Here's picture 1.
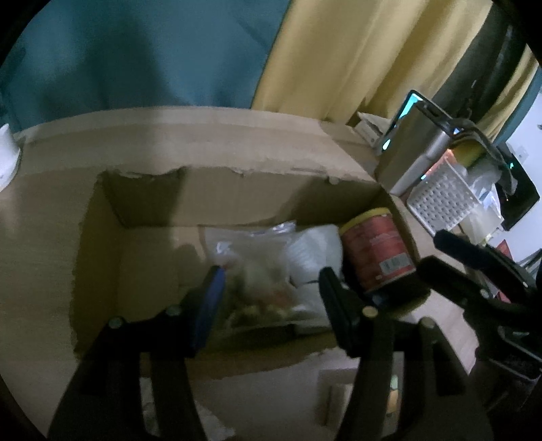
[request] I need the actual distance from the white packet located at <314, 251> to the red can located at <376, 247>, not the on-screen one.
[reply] Around 5.0 centimeters.
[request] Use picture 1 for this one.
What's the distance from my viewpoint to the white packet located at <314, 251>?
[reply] Around 16.3 centimeters.
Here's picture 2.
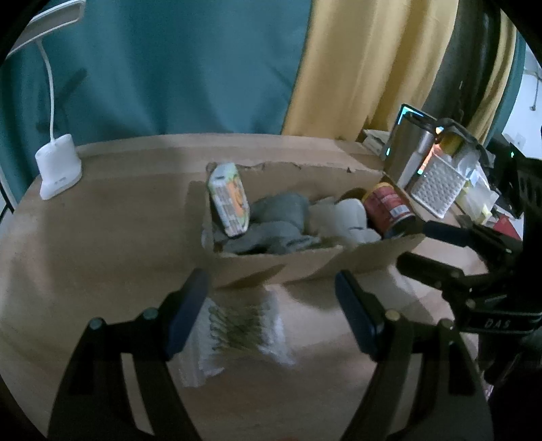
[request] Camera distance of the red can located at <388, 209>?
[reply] Around 22.6 centimeters.
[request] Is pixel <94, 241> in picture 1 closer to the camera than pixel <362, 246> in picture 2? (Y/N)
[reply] Y.
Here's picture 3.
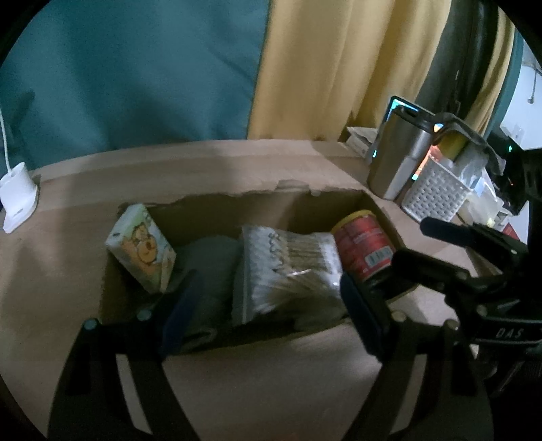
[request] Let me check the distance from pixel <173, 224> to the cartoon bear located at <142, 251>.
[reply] Around 5.1 centimeters.
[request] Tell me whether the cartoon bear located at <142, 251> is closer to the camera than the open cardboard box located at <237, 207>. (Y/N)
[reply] Y.
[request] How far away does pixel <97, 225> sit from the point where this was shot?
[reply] Around 20.6 centimeters.
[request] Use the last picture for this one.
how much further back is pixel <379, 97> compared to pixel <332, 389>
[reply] Around 28.1 centimeters.
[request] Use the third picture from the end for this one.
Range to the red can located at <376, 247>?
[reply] Around 14.7 centimeters.
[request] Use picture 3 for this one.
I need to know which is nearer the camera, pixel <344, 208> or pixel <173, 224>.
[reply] Pixel <173, 224>.
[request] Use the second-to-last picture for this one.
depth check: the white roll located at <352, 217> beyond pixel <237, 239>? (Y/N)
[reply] Y.
